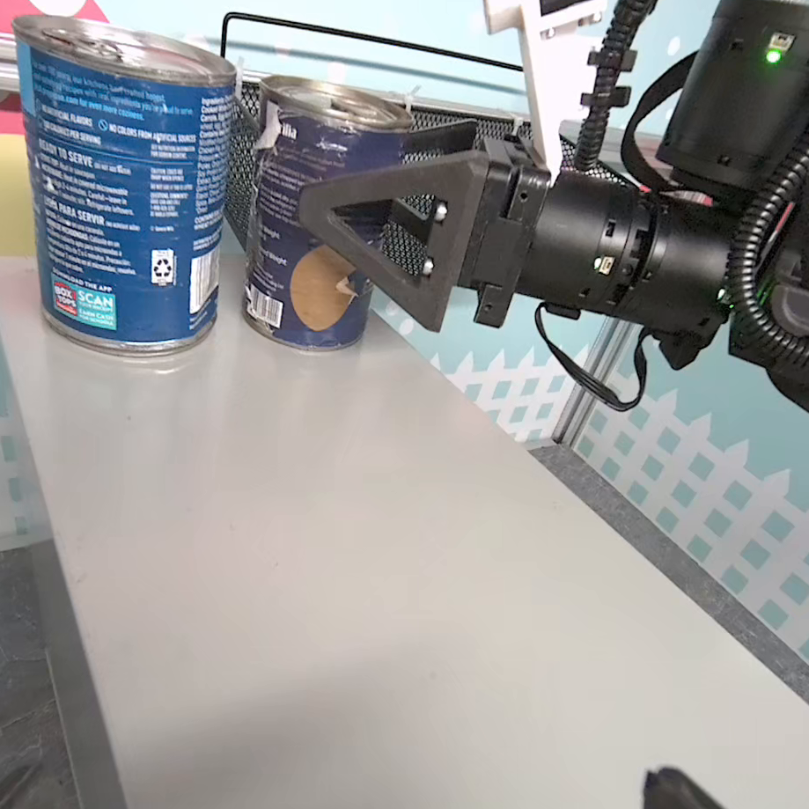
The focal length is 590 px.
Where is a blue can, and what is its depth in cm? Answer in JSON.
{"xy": [130, 195], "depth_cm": 23.5}
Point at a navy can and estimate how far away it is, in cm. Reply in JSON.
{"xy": [284, 195], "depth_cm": 27.6}
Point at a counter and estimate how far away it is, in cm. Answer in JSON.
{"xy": [359, 552], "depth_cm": 21.2}
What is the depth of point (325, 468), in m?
0.245
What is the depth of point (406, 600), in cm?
20.0
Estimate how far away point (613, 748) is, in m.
0.174
